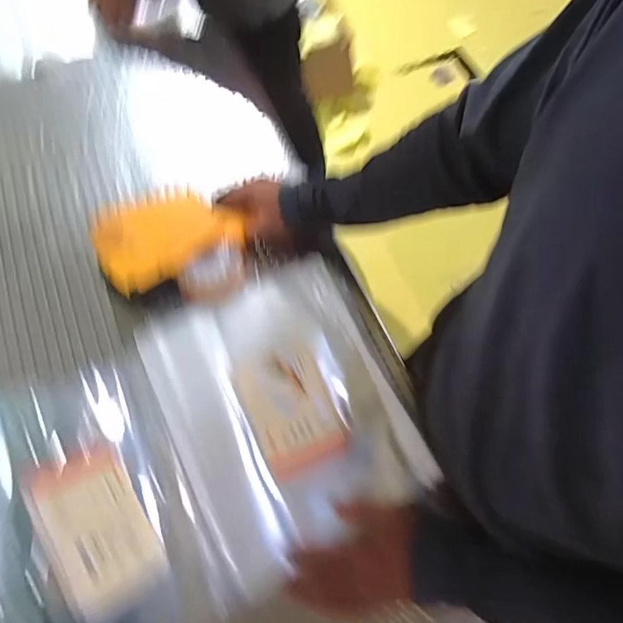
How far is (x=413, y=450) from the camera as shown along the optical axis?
0.485 metres

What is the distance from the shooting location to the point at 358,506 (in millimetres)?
473

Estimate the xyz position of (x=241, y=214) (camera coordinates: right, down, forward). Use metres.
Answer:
(-0.088, -0.126, 0.587)

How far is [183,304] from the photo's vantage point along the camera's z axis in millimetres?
597

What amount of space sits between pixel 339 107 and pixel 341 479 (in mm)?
1713

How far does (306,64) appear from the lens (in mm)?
1761

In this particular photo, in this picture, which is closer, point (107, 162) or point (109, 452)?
point (109, 452)

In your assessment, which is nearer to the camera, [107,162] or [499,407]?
[499,407]

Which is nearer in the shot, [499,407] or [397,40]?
[499,407]

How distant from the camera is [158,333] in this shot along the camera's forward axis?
581 mm

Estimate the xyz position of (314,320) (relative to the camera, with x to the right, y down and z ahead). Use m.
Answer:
(0.006, 0.011, 0.550)

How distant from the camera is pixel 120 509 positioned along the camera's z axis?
484mm

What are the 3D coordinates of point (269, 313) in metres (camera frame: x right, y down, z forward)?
(-0.049, 0.003, 0.556)

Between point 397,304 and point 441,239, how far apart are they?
114mm

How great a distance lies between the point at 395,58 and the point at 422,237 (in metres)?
1.852

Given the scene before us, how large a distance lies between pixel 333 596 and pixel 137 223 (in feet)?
1.546

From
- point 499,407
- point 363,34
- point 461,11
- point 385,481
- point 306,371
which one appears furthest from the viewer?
point 461,11

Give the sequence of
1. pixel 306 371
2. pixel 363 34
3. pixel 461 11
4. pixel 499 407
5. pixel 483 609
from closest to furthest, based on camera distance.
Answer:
pixel 499 407 → pixel 483 609 → pixel 306 371 → pixel 363 34 → pixel 461 11

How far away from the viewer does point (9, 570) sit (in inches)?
16.80

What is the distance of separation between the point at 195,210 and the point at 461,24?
7.039 ft

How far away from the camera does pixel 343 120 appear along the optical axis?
1840 millimetres

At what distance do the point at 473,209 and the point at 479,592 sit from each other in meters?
0.365

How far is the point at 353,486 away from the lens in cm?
48.2
